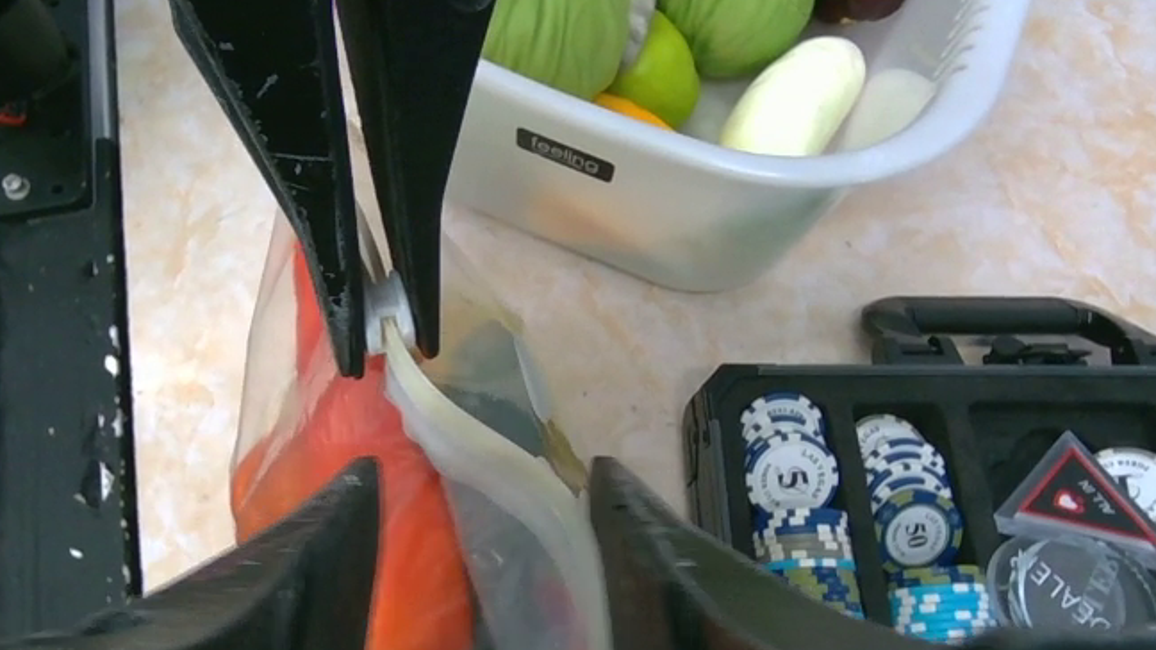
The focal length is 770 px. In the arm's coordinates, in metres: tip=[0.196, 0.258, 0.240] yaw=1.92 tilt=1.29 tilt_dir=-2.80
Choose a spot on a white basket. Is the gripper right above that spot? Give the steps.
White basket: pixel (701, 209)
Spot straight below the gripper: (484, 474)
Error right in the picture ~ 0.094 m
Error up in the picture ~ 0.151 m
Picture right, in the arm's axes = (cos(yaw), sin(yaw)) = (cos(1.92), sin(1.92)) = (-0.342, 0.940)
Picture up, in the arm's axes = (-sin(yaw), cos(yaw)) = (-0.940, -0.342)
Move = error right * picture right + error up * picture up = 0.094 * (-0.342, 0.940) + 0.151 * (-0.940, -0.342) = (-0.174, 0.037) m
Target = tip + move = (0.196, 0.258) + (-0.174, 0.037) = (0.022, 0.295) m
Length of the move = sqrt((-0.174)**2 + 0.037**2) = 0.178 m
Lined up (within 0.02 m)? 0.178 >= 0.02, so no
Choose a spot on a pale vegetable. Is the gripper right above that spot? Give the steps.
Pale vegetable: pixel (796, 102)
Spot straight below the gripper: (484, 474)
Error right in the picture ~ 0.166 m
Error up in the picture ~ 0.249 m
Picture right, in the arm's axes = (cos(yaw), sin(yaw)) = (cos(1.92), sin(1.92)) = (-0.342, 0.940)
Picture up, in the arm's axes = (-sin(yaw), cos(yaw)) = (-0.940, -0.342)
Move = error right * picture right + error up * picture up = 0.166 * (-0.342, 0.940) + 0.249 * (-0.940, -0.342) = (-0.291, 0.071) m
Target = tip + move = (0.196, 0.258) + (-0.291, 0.071) = (-0.095, 0.329) m
Length of the move = sqrt((-0.291)**2 + 0.071**2) = 0.300 m
Lined up (within 0.02 m)? 0.300 >= 0.02, so no
